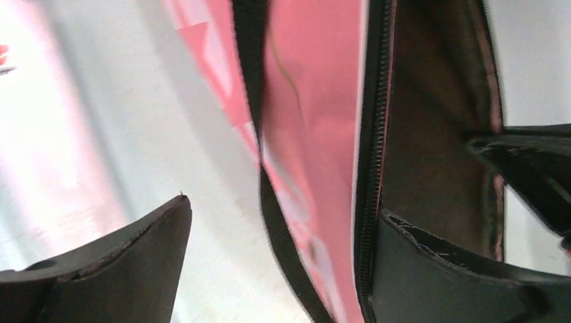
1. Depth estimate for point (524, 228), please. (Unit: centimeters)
approx. 37 centimeters
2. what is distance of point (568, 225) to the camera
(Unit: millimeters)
approx. 199 millimeters
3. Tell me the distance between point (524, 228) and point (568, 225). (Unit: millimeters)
approx. 195 millimeters
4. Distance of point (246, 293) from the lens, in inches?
approx. 13 inches
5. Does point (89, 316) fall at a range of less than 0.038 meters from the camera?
no
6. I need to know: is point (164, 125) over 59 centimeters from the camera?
no
